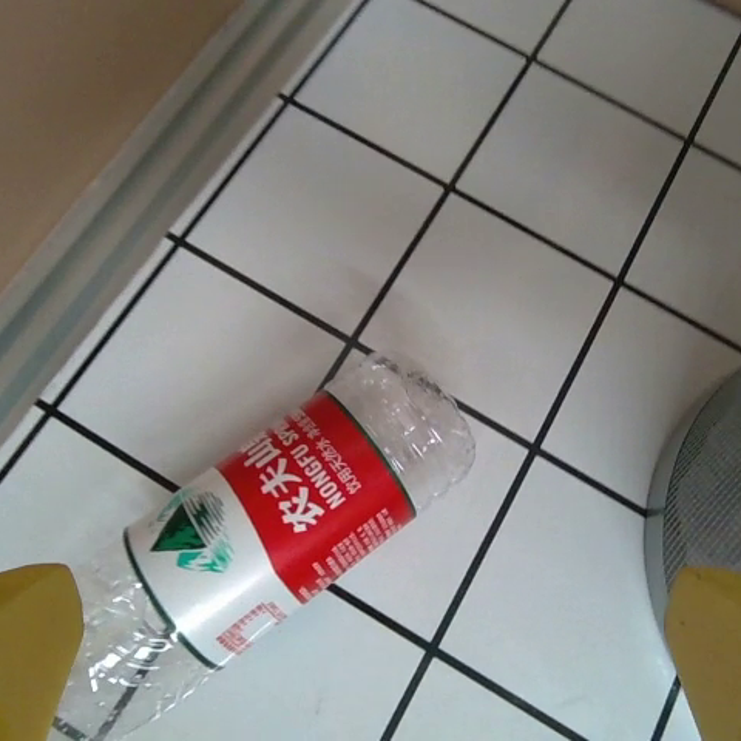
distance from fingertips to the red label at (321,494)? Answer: It measures 119mm.
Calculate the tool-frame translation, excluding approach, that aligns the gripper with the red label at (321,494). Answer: Move 17mm left and 59mm down.
